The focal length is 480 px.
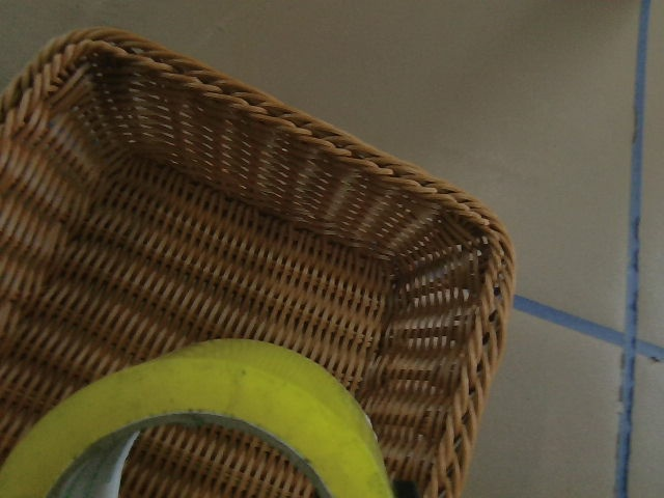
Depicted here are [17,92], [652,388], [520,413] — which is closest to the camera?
[17,92]

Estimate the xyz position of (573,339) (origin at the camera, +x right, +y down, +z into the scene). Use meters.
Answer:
(0.157, 0.057, 0.314)

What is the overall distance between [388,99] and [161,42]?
0.153 m

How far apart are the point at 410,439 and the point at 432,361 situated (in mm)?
38

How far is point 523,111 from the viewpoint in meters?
0.360

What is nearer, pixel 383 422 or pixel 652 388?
pixel 383 422

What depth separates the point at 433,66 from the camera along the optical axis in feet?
1.154

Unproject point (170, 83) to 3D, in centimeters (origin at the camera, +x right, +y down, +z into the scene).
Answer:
(-7.8, -8.1, 23.3)

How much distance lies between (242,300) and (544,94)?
27.8 centimetres

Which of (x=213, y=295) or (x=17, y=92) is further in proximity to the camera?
(x=213, y=295)

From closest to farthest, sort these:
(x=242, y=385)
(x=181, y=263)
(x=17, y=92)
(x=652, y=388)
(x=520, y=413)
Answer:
(x=242, y=385) < (x=17, y=92) < (x=181, y=263) < (x=520, y=413) < (x=652, y=388)

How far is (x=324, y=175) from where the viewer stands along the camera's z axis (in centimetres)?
25.0

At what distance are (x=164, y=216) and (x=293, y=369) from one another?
0.513 ft

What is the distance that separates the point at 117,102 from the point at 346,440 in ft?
0.663

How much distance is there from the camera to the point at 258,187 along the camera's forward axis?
26.6cm

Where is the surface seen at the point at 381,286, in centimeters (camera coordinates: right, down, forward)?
(2.8, 2.0, 27.6)

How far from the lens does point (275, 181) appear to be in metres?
0.260

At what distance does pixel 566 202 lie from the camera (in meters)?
0.345

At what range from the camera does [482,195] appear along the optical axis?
1.082 feet

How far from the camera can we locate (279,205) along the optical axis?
272 millimetres

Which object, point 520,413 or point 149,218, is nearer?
point 149,218

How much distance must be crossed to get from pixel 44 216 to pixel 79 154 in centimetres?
3.5

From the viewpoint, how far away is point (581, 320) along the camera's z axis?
0.320 meters
